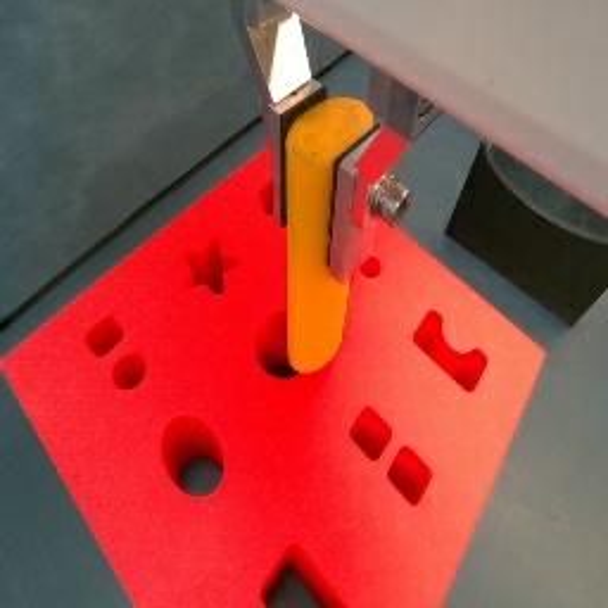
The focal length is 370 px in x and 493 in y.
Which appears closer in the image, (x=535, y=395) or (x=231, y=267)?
(x=231, y=267)

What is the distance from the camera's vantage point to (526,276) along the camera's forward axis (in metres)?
0.312

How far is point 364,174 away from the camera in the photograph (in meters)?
0.107

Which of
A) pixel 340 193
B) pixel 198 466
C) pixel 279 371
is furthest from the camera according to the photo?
pixel 279 371

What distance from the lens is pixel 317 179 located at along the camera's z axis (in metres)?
0.122

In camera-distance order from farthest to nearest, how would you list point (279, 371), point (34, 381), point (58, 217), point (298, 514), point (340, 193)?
1. point (58, 217)
2. point (279, 371)
3. point (34, 381)
4. point (298, 514)
5. point (340, 193)

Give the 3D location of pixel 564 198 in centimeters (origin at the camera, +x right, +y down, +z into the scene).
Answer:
(25.2, -7.7, 34.7)

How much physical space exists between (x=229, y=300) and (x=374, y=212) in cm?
13.9

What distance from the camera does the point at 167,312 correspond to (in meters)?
0.226

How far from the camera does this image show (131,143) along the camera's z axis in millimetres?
317

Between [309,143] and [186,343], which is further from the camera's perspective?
[186,343]

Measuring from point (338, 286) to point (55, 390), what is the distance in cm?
15.8

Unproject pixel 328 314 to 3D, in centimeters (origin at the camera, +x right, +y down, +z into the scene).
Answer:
(1.5, 0.3, 16.9)

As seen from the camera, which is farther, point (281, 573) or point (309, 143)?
point (281, 573)

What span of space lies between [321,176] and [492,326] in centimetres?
17.1

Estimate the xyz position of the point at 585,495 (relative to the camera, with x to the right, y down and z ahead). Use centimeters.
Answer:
(19.0, 9.3, 24.3)

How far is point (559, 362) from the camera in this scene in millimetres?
289

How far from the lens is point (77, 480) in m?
0.179

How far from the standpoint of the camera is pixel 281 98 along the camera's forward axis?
0.127 m

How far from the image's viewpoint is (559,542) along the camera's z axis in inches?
9.00

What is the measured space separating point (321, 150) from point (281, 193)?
0.026m

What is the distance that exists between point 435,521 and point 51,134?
0.327 m

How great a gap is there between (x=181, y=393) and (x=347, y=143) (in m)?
0.137
